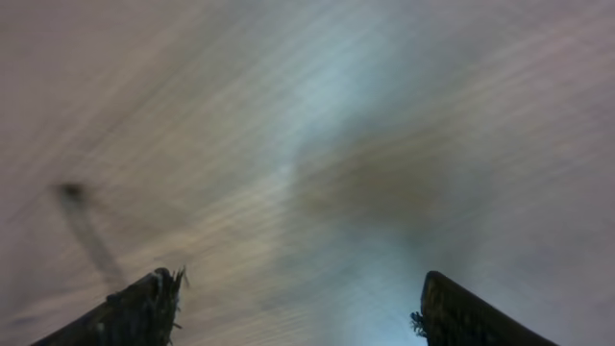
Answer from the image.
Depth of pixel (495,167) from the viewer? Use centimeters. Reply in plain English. Pixel (495,167) has a depth from the camera of 19.1 centimeters.
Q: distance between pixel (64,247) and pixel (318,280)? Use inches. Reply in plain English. distance from pixel (64,247) to pixel (318,280) is roughly 8.5 inches
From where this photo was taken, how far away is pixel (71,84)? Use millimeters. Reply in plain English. The depth of pixel (71,84) is 236 millimeters.
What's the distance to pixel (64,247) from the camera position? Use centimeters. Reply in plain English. Pixel (64,247) lies at roughly 25.9 centimeters from the camera.
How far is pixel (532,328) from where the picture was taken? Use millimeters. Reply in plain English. The range from the camera to pixel (532,328) is 201 millimeters.
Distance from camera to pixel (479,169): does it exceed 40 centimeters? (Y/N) N
